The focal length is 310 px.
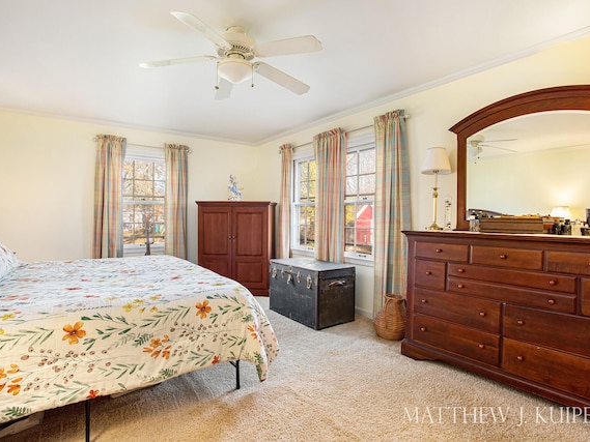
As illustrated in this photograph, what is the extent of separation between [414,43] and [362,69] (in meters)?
0.52

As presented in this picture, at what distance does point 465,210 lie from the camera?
279 cm

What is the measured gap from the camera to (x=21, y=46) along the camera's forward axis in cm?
239

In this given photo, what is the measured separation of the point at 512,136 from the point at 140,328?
3053 millimetres

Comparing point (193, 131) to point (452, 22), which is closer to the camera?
point (452, 22)

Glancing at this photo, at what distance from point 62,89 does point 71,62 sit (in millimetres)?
748

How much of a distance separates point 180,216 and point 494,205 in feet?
13.3

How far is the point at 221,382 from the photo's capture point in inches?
87.5

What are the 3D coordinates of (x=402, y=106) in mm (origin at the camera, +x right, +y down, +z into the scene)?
(1165, -1244, 3337)

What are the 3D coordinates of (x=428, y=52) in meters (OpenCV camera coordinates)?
(1.07, -1.35, 2.46)

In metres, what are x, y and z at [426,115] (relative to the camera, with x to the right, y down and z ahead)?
(1.34, -1.07, 3.14)

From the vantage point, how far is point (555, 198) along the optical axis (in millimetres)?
2313

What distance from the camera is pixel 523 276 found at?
6.68 feet

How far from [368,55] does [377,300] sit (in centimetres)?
245

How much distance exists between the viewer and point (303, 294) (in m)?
3.44

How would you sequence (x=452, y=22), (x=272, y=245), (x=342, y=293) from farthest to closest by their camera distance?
(x=272, y=245), (x=342, y=293), (x=452, y=22)

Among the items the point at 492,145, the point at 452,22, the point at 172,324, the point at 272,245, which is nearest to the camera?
the point at 172,324

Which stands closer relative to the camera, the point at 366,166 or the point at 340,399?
the point at 340,399

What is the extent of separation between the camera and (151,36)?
7.49 feet

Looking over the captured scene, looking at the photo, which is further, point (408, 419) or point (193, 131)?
point (193, 131)

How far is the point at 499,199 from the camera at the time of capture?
2.59m

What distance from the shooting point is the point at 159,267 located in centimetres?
273

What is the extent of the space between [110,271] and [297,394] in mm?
1809
